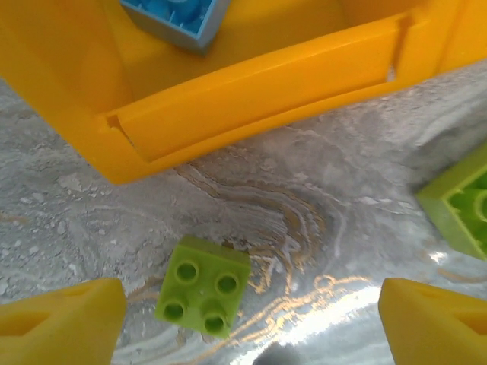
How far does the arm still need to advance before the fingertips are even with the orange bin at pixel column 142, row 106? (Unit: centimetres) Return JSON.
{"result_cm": 2.1}
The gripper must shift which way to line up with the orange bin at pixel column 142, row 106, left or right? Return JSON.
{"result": "left"}
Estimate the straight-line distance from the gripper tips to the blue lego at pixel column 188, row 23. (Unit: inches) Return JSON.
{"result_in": 3.8}
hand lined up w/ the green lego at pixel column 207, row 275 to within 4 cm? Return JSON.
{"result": true}
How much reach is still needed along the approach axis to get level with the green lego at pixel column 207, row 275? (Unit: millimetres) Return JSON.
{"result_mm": 21}
